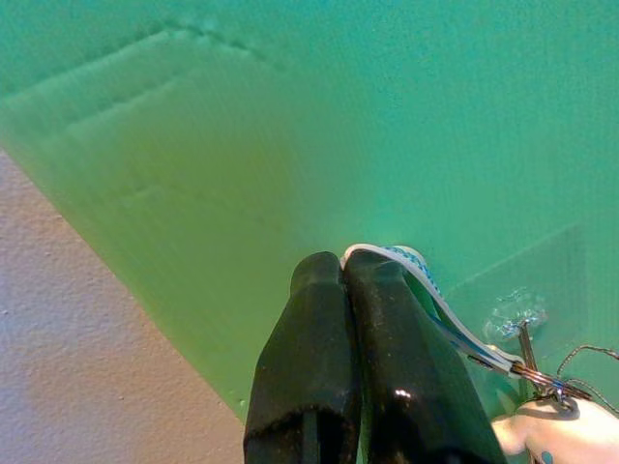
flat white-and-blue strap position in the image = x=440, y=309
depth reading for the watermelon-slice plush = Not found.
